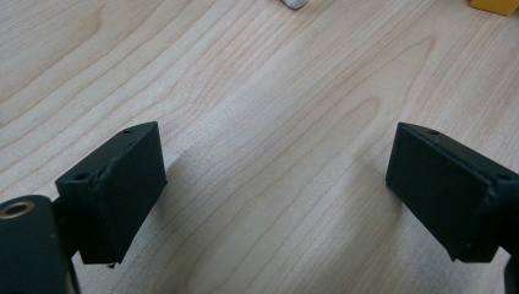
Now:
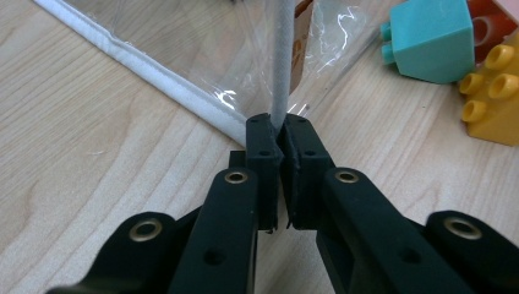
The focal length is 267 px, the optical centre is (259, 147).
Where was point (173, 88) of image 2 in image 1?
out of view
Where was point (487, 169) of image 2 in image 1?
[480, 30]
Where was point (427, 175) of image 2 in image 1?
[427, 30]
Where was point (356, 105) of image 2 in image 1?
out of view
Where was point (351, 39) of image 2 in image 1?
out of view
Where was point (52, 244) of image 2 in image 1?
[119, 44]
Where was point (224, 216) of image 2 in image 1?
on the gripper
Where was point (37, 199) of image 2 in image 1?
[107, 15]
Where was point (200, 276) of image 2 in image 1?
on the gripper
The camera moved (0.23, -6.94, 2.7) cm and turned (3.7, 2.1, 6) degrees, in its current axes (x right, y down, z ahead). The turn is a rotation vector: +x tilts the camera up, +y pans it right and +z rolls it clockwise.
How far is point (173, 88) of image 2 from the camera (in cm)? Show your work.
In image 1: out of view, so can't triangulate
Depth: about 12.3 cm
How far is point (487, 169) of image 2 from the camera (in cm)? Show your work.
In image 1: (480, 30)
Lens distortion: small
Without the rotation = (480, 30) rotated by (-3.7, -2.1, -6) degrees = (447, 32)
Parallax in y = 32 - 169 = -137 px
Pixels from centre = 32 - 147 = -115 px
Depth = (focal length * move down - pixels from centre * move ahead) / parallax = (267 * (-6.94) - (-115) * 2.7) / (-137) = (-1852.98 - (-310.5)) / (-137) = -1542.48 / (-137) = 11.3 cm
